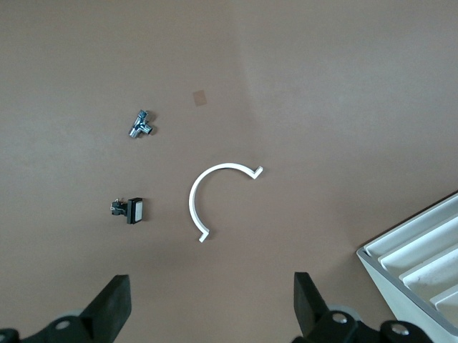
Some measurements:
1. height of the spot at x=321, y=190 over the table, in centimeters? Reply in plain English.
It's 0.0cm up.
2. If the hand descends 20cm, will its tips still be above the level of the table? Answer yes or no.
Yes.
